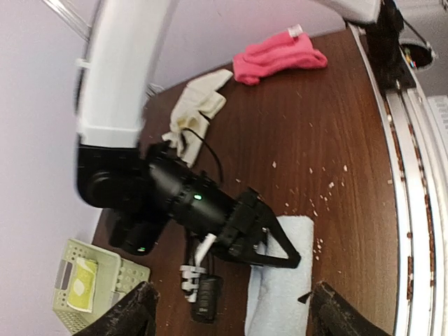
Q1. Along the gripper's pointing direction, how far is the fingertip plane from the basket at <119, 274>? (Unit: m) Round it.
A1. 0.18 m

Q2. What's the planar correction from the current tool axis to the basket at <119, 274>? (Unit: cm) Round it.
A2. Left by 19 cm, down by 20 cm

